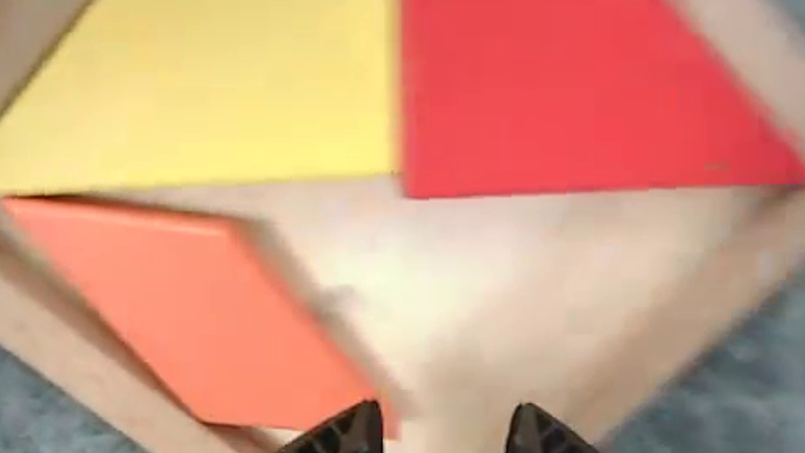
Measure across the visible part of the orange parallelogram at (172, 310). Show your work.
Actual span ≈ 2.9 cm
Opposite edges: (130, 350), (249, 240)
Span in pixels = √((249 − 130)² + (350 − 240)²) = 162 px
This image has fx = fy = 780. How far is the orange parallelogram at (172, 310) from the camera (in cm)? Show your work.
Distance = focal length × actual span / span in pixels = 780 × 2.9 / 162 = 14.0 cm
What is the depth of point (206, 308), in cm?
13.4
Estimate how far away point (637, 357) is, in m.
0.141
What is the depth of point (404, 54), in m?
0.124
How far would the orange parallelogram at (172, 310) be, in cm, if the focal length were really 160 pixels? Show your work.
Distance = focal length × actual span / span in pixels = 160 × 2.9 / 162 = 2.9 cm
